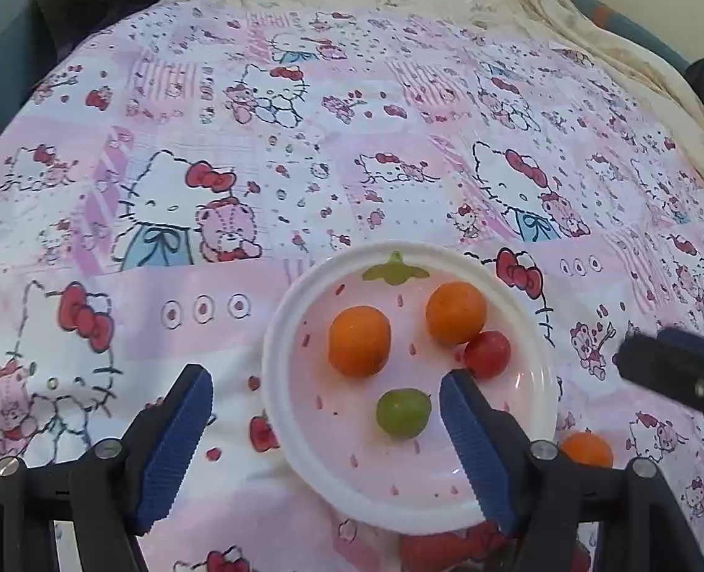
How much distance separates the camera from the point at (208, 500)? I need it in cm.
roughly 16.6 cm

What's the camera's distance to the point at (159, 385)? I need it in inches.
roughly 8.1 in

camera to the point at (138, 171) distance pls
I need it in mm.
roughly 272 mm

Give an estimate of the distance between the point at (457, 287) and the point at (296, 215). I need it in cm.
roughly 13.2 cm

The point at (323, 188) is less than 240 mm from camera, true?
nope

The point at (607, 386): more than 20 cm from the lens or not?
yep

